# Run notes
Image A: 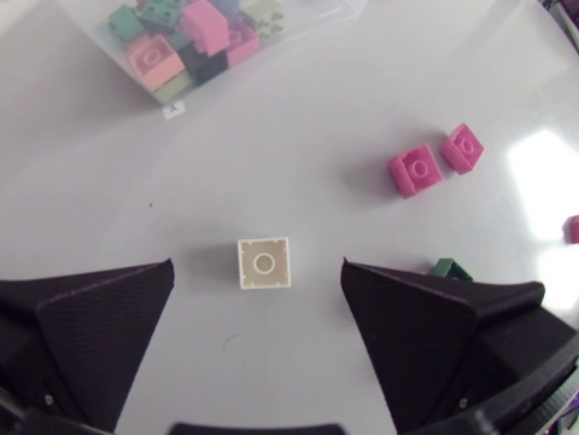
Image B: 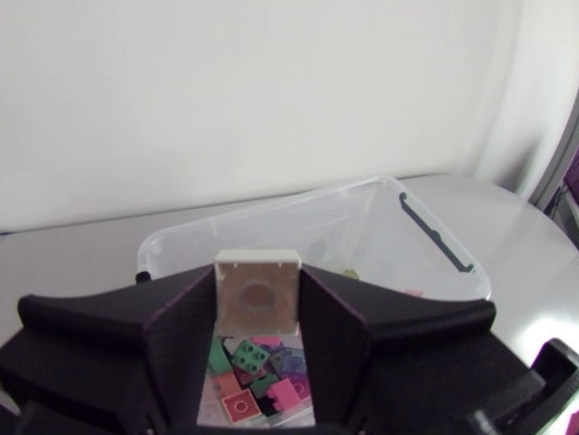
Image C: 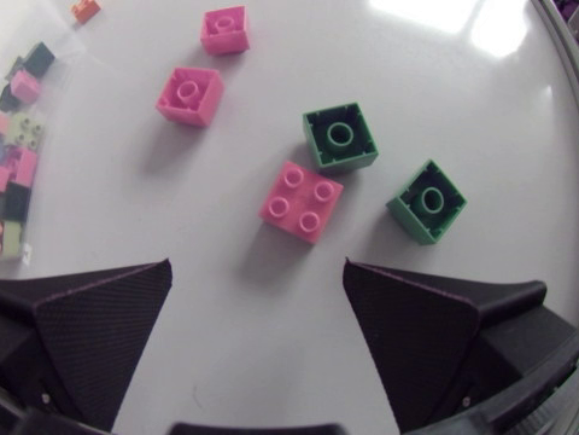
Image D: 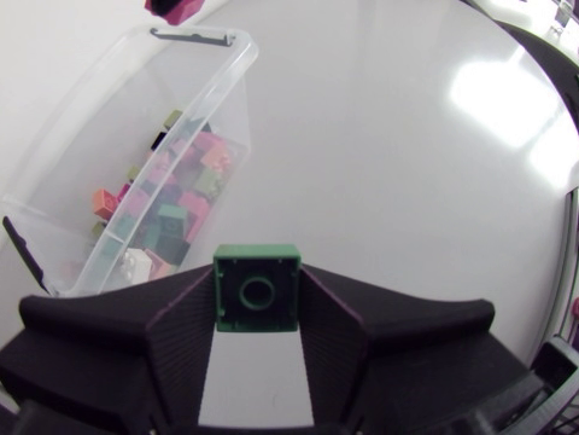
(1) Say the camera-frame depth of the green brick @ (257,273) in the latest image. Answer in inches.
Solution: About 3.8 inches.
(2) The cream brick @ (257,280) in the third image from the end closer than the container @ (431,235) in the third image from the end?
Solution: Yes.
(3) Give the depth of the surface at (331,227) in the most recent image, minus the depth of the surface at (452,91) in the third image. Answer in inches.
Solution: 6.9 inches.
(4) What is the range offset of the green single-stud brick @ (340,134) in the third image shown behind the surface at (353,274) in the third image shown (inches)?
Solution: About 1.2 inches.
